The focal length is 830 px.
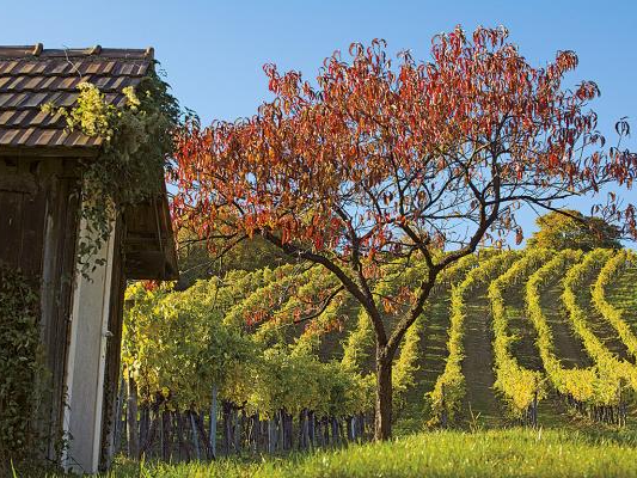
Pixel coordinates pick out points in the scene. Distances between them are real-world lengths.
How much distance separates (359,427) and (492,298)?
77.7 ft

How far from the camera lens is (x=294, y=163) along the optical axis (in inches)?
456

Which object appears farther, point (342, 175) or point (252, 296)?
point (252, 296)

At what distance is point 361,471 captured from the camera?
6403 millimetres

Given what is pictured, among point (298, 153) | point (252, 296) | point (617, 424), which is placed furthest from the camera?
point (252, 296)

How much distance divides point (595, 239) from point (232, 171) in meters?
5.62

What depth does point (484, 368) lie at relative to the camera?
3843cm

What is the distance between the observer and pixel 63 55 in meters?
8.63

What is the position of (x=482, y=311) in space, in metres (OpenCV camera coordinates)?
(9.93, 4.38, 50.00)

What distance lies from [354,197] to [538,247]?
64168 mm

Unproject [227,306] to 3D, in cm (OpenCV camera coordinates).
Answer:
(-479, 356, 4364)

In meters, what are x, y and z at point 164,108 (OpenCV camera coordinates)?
(-1.57, -1.33, 8.43)

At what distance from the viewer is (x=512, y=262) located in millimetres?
66231

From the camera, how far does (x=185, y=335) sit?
56.6 ft

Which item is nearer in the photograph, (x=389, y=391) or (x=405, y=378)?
(x=389, y=391)

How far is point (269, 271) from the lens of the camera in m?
52.2

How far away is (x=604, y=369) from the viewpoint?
112ft

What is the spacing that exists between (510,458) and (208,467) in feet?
8.88

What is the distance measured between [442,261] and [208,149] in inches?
163

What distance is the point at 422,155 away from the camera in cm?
1278

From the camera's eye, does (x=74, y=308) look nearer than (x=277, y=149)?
Yes

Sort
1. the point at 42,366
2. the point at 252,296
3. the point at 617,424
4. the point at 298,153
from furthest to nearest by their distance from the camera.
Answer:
1. the point at 252,296
2. the point at 617,424
3. the point at 298,153
4. the point at 42,366

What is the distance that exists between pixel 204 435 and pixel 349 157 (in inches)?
332
